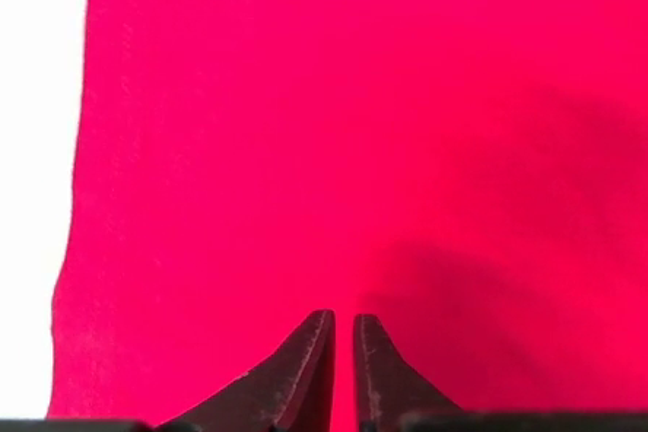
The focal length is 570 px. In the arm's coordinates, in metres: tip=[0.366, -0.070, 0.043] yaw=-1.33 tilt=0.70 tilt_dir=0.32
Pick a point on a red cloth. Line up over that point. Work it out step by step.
Red cloth: pixel (527, 132)
Where the gripper would land: (352, 298)
Error right in the picture: about 0.049 m
Error up in the picture: about 0.050 m
Picture right, in the arm's axes = (cos(yaw), sin(yaw)) = (cos(-1.33), sin(-1.33)) = (0.238, -0.971)
Picture up, in the arm's axes = (-sin(yaw), cos(yaw)) = (0.971, 0.238)
Move = error right * picture right + error up * picture up = 0.049 * (0.238, -0.971) + 0.050 * (0.971, 0.238) = (0.060, -0.036) m
Goal = tip + move = (0.366, -0.070) + (0.060, -0.036) = (0.426, -0.106) m
Length of the move = sqrt(0.060^2 + (-0.036)^2) = 0.070 m
Lined up before the move (within 0.02 m)? 0.070 >= 0.02, so no
